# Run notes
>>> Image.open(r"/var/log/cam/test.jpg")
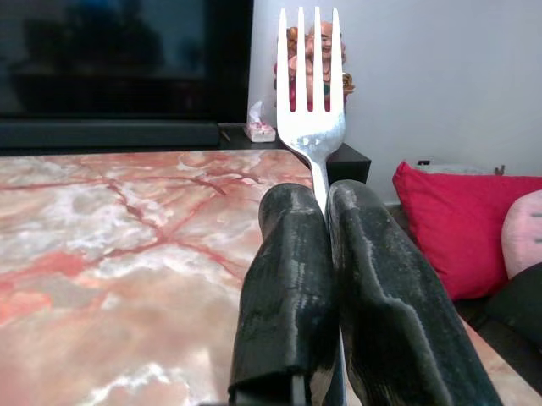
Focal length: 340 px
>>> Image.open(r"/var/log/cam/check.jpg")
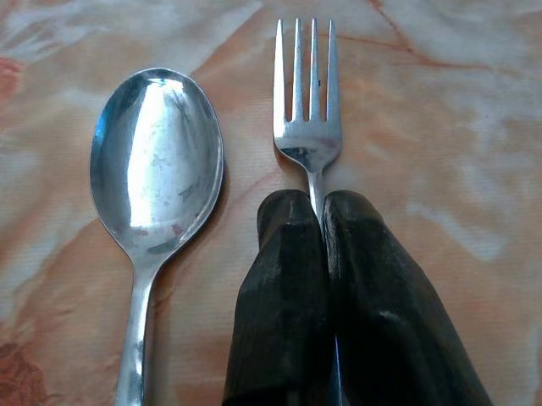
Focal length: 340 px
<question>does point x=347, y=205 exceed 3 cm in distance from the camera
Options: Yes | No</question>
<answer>Yes</answer>
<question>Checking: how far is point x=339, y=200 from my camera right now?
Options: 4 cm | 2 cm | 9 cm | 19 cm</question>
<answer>9 cm</answer>
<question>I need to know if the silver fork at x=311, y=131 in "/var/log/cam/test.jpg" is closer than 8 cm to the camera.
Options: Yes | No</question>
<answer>No</answer>
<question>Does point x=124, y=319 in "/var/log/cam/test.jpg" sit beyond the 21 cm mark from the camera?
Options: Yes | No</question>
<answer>Yes</answer>
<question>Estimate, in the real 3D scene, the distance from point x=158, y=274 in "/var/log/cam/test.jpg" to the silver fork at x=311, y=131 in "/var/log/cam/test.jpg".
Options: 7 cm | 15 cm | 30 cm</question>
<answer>30 cm</answer>
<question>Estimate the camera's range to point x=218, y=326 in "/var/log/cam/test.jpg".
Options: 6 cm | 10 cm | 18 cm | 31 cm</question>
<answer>31 cm</answer>
